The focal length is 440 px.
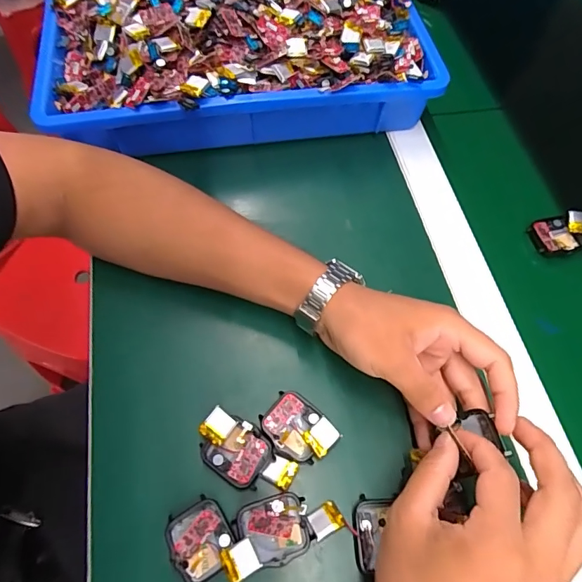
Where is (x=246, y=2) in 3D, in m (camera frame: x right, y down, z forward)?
(-0.042, -0.271, 0.411)

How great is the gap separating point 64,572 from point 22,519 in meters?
0.056

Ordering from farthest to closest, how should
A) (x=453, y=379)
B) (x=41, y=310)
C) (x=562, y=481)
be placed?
(x=41, y=310)
(x=453, y=379)
(x=562, y=481)

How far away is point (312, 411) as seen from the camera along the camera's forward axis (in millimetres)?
316

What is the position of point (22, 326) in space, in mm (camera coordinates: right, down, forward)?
(-433, 57, 702)

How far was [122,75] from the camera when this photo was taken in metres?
0.379

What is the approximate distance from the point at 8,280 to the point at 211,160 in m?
0.455

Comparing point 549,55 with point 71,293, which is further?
point 549,55

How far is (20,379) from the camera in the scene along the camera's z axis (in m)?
0.739

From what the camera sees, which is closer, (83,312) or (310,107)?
(310,107)

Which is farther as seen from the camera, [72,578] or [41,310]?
[41,310]

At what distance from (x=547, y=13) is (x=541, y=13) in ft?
0.059

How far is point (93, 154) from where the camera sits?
13.31 inches

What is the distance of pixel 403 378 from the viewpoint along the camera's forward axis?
274mm

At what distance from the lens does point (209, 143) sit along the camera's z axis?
0.421 meters

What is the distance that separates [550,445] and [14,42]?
1.473m

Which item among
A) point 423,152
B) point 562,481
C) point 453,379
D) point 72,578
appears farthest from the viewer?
point 423,152

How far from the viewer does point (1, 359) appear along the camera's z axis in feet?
2.386

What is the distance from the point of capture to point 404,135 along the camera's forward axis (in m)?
0.452

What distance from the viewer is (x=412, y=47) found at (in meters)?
0.411

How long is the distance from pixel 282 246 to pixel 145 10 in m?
0.271

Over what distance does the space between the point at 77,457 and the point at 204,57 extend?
409mm

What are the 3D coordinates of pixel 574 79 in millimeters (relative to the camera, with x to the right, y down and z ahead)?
(1024, -765, 1576)
